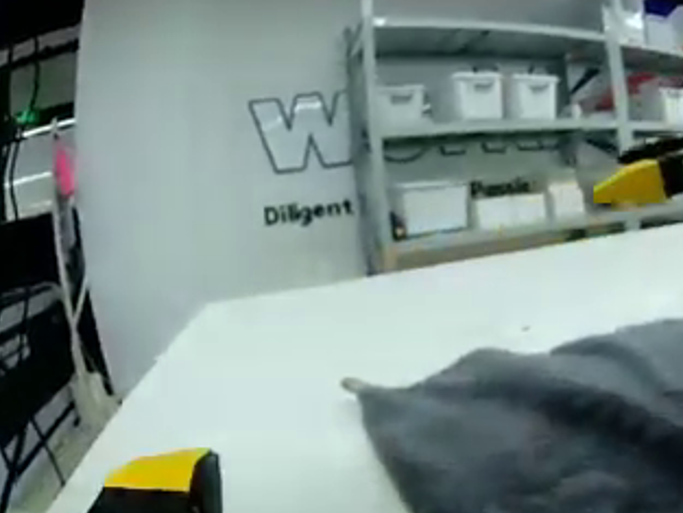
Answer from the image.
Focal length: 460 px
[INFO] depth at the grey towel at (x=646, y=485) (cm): 17.7
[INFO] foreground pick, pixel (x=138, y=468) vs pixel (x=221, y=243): pixel (x=138, y=468)
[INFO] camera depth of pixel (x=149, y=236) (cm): 246.3
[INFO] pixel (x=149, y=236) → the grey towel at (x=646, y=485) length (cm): 261.5
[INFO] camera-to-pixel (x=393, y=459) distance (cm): 27.8
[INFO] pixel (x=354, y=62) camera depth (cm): 266.3
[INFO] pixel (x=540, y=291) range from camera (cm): 68.4
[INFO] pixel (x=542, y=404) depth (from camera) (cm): 28.3
